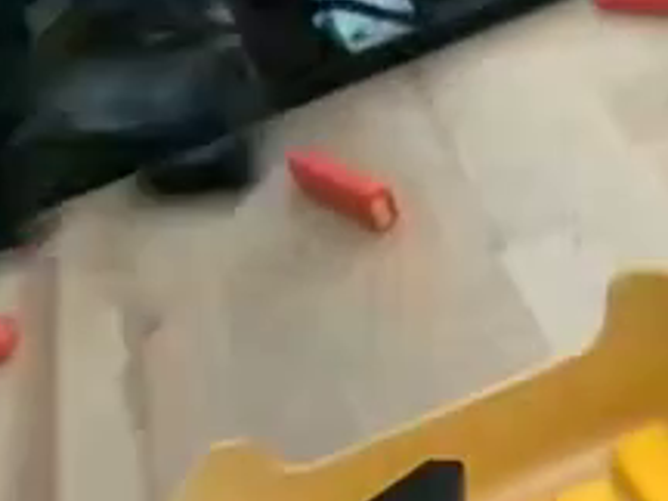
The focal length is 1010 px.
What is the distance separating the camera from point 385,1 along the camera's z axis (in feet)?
2.197

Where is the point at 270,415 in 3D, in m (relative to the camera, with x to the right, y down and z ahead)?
(-0.027, 0.077, 0.470)

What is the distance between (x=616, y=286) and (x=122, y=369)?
28.1 centimetres

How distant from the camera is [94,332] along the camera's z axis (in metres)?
0.566

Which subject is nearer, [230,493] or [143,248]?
[230,493]

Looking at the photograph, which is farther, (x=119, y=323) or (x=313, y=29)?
(x=313, y=29)

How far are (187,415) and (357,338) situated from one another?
3.44 inches

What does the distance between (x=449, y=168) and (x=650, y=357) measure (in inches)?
8.96

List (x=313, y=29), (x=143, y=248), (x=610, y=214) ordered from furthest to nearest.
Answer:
(x=313, y=29)
(x=143, y=248)
(x=610, y=214)

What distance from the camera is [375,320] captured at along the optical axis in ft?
1.616

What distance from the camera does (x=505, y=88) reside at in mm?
604

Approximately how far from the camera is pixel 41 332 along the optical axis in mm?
583

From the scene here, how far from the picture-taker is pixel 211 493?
353 mm

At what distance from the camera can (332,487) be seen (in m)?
0.377

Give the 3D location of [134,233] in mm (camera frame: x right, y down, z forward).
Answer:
(-113, -9, 625)

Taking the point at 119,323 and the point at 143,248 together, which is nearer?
the point at 119,323

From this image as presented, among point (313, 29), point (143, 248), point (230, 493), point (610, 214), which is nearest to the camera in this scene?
point (230, 493)

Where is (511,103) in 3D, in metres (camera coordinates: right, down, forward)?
(0.106, -0.087, 0.588)

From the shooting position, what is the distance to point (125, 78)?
22.9 centimetres

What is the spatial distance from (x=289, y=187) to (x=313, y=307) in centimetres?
11.1

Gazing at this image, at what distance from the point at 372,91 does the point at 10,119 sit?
1.477 ft

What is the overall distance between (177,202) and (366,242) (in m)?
0.144

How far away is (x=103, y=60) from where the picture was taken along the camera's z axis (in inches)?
8.88
